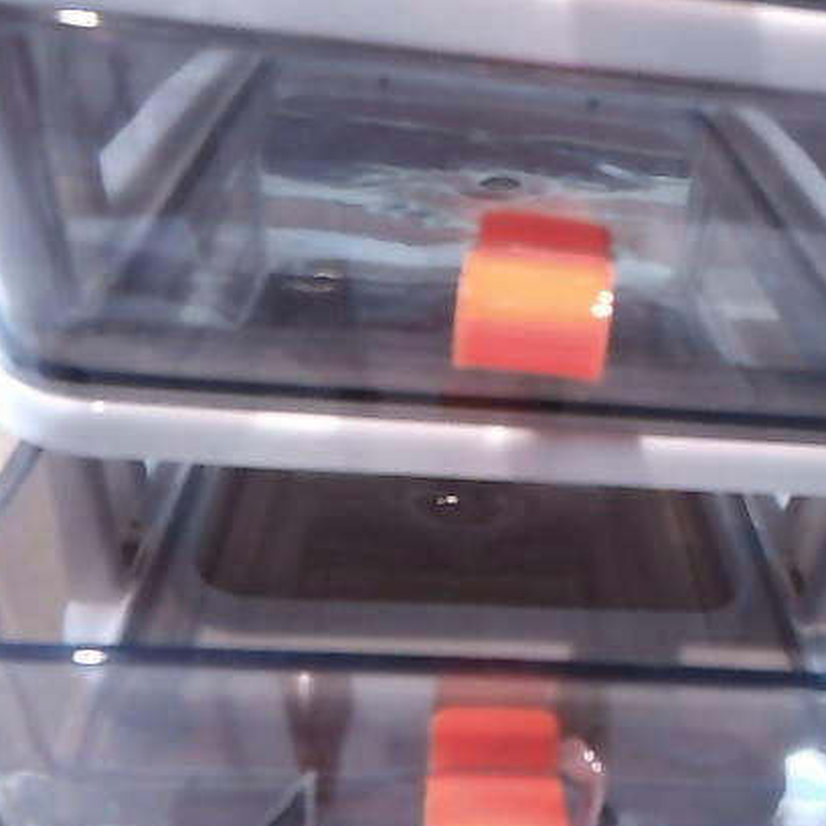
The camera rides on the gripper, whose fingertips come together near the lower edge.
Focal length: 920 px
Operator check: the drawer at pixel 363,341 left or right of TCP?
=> Left.
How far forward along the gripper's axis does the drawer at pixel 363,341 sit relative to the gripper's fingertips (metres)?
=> 0.032 m.
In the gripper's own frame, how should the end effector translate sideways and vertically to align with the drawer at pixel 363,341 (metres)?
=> Left by 0.011 m / up by 0.040 m.
